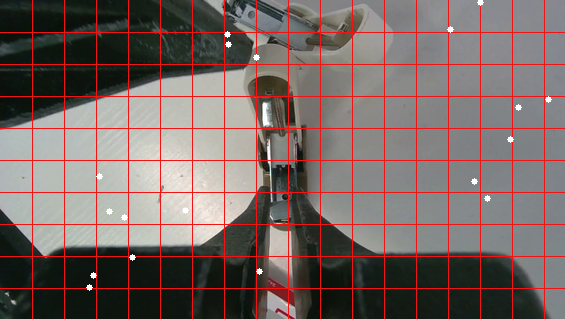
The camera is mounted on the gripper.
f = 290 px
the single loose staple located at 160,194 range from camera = 19.2 centimetres
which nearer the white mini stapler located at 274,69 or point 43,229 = the white mini stapler located at 274,69
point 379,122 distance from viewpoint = 17.3 centimetres
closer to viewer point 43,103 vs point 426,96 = point 43,103
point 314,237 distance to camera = 8.3 centimetres
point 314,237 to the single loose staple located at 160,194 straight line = 14.3 centimetres
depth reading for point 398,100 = 17.1 centimetres
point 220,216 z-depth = 19.0 centimetres
